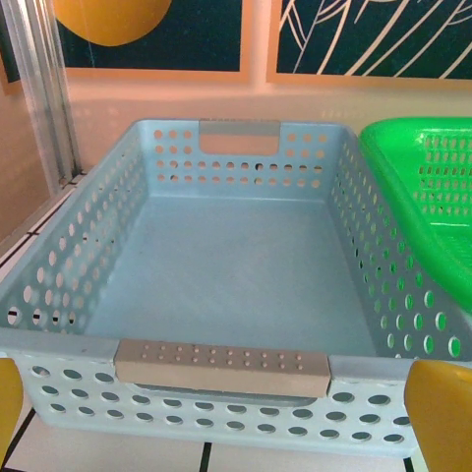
Is the blue basket's width bigger than 4.8 inches? Return a boolean.
Answer: True
